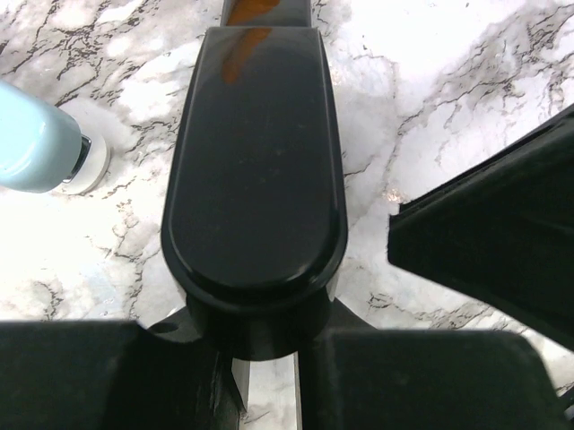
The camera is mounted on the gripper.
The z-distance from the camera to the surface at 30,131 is 98 millimetres.
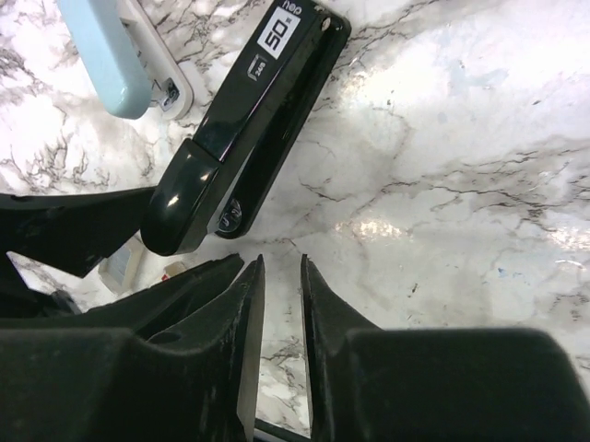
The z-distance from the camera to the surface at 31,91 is 315 millimetres.
